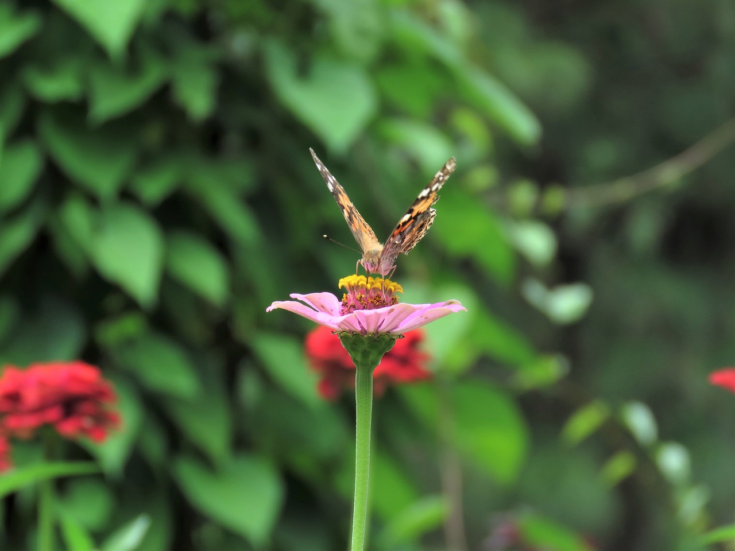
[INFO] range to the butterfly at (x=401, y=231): 33.9 cm.
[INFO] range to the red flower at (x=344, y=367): 48.5 cm.
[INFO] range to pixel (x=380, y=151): 68.6 cm.
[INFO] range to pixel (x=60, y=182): 58.8 cm.
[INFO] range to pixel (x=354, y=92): 60.8 cm.
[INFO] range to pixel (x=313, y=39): 66.7 cm.
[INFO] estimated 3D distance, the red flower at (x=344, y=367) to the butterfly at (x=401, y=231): 15.4 cm.
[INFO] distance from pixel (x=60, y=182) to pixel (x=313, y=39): 15.9 cm.
